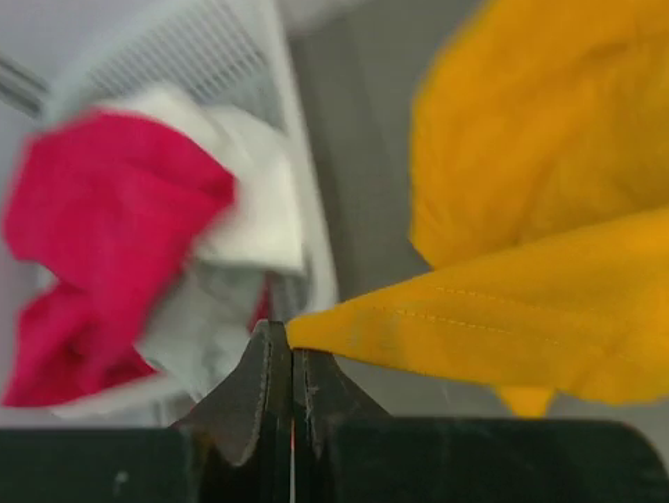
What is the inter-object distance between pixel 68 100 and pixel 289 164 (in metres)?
0.27

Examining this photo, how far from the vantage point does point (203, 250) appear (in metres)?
0.40

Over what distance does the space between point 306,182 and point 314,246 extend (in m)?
0.05

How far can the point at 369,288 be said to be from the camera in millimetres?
440

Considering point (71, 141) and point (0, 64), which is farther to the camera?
point (0, 64)

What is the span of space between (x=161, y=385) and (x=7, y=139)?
312 mm

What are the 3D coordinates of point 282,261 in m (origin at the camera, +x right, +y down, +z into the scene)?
(-0.038, 0.008, 0.399)

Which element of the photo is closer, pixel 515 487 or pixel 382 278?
pixel 515 487

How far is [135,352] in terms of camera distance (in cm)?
38.4

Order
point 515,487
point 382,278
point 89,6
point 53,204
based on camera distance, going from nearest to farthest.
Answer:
point 515,487, point 53,204, point 382,278, point 89,6

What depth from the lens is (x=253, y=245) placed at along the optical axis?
39.8 centimetres

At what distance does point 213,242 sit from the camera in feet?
1.30

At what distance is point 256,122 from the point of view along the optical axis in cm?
52.0

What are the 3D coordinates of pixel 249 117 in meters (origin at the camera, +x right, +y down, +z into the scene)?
(-0.083, -0.129, 0.526)

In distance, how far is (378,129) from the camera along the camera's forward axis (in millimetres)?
482

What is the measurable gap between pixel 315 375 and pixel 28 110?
1.836 feet

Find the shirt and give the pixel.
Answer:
[579, 168]

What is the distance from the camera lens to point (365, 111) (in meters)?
0.49
